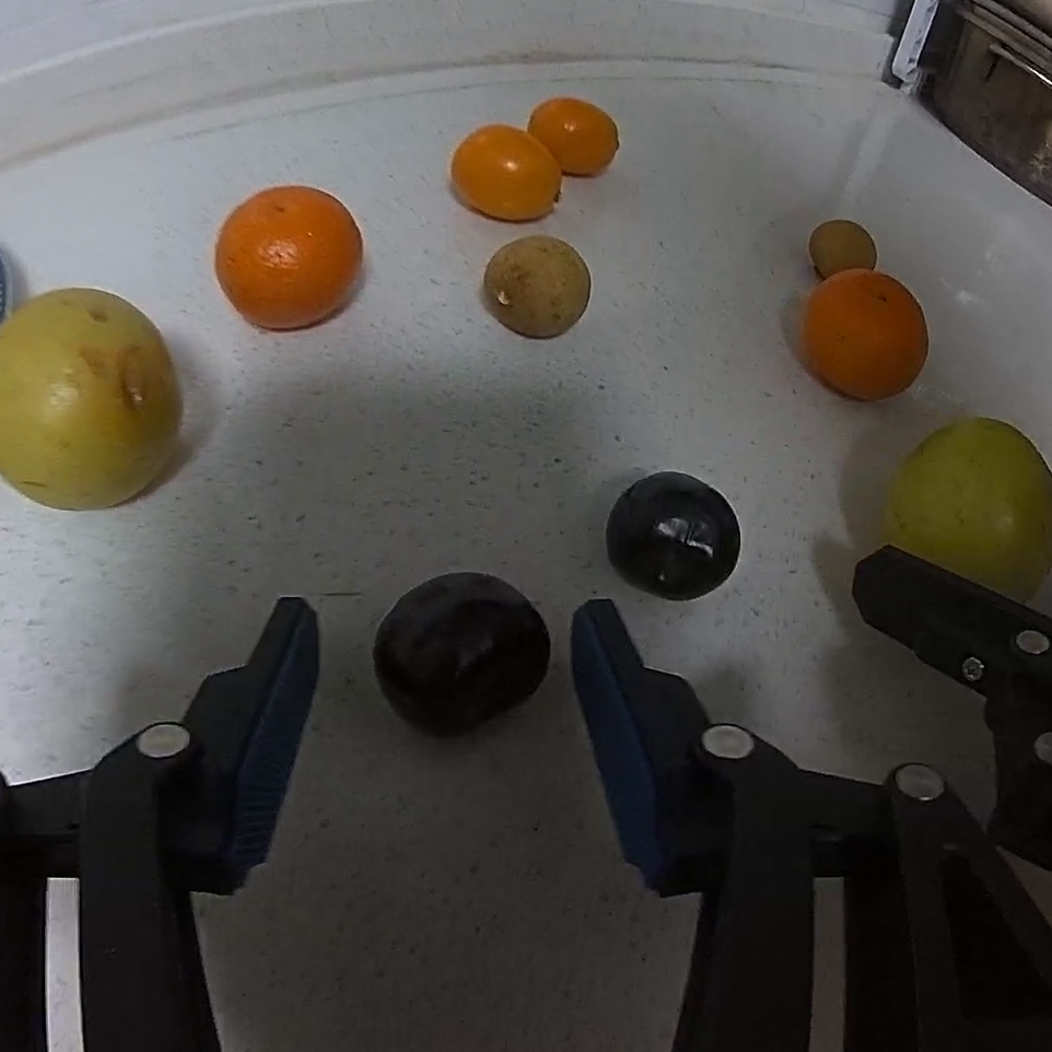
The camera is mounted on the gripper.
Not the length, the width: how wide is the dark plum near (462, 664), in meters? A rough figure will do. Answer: 0.03 meters
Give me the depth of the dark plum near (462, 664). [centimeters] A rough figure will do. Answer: 10 centimeters
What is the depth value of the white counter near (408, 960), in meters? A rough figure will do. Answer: 0.09 meters
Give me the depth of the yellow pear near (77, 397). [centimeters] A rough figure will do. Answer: 11 centimeters
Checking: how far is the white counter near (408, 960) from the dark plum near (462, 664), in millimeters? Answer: 55 millimeters
